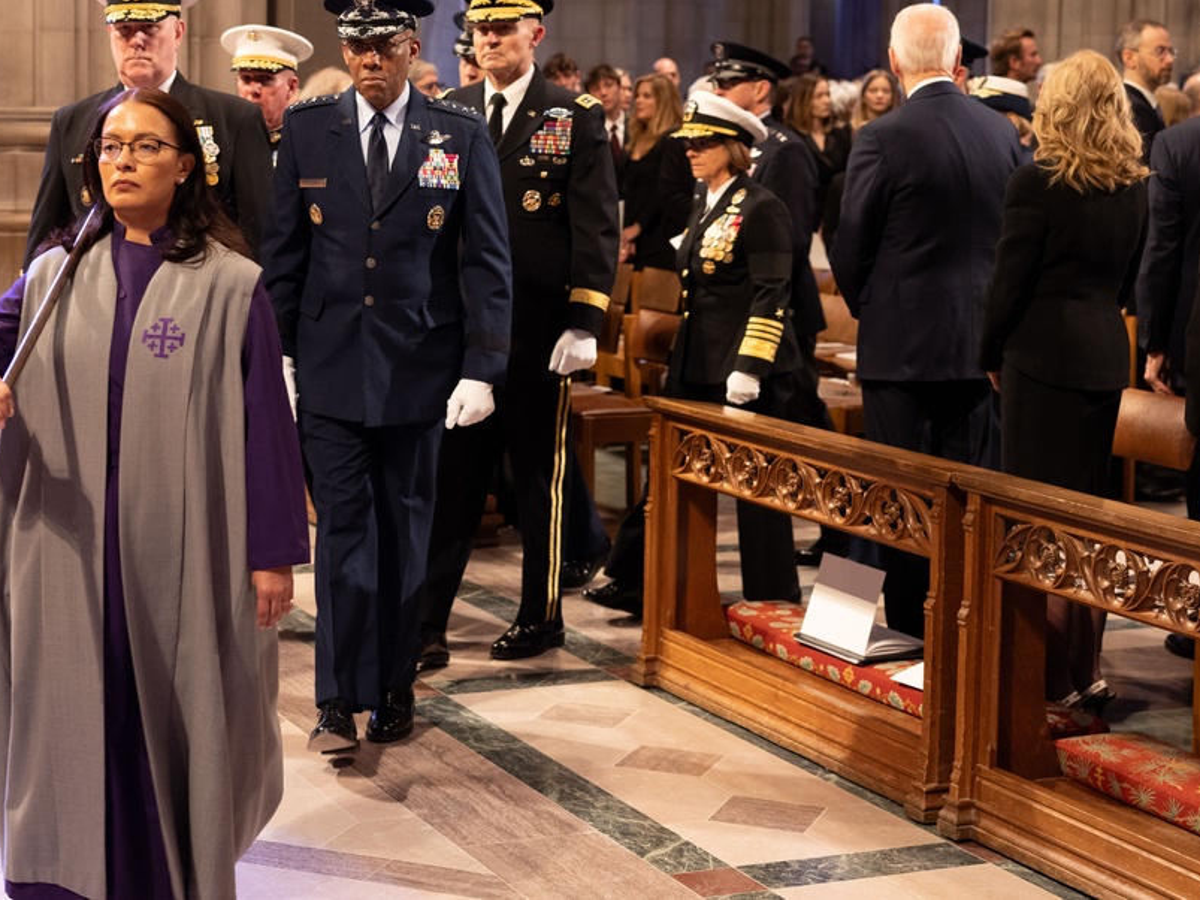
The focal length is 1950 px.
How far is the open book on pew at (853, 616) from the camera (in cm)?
513.7
